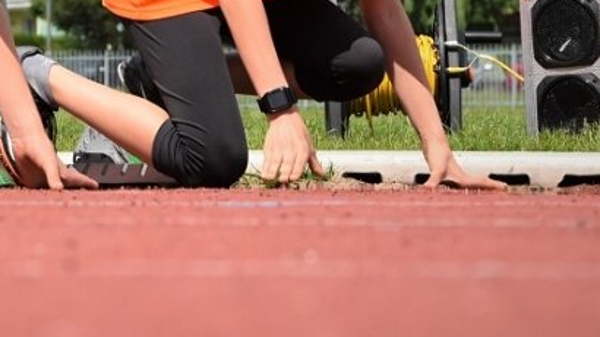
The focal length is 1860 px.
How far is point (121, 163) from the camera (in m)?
6.691
